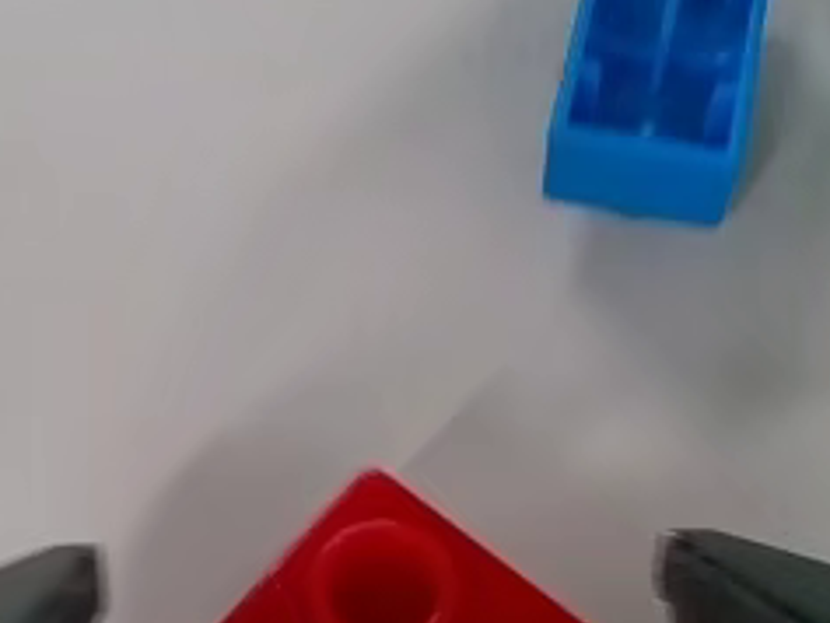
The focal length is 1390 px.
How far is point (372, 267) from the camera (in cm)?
12.6
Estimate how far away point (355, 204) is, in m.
0.129
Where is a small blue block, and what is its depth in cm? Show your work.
Location: (663, 61)
Edges: (575, 30), (758, 59)
Span in pixels = √((758 - 575)² + (59 - 30)²) = 185 px
Real span ≈ 1.5 cm
Distance = focal length · real span / span in pixels = 1390 · 1.5 / 185 = 11.3 cm
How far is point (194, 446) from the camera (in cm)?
11.9
